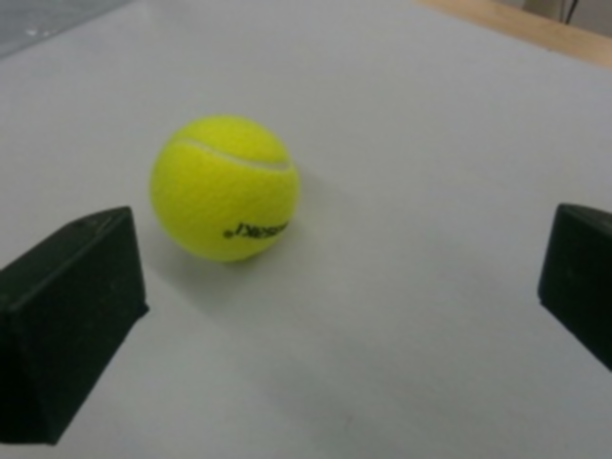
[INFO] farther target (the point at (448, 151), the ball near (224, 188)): The point at (448, 151).
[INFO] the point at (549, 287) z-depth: 8.8cm.
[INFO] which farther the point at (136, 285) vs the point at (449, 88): The point at (449, 88).
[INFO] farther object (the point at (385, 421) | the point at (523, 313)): The point at (523, 313).
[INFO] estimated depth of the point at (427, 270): 21.0cm.
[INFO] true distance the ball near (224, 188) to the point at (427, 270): 11.0cm.
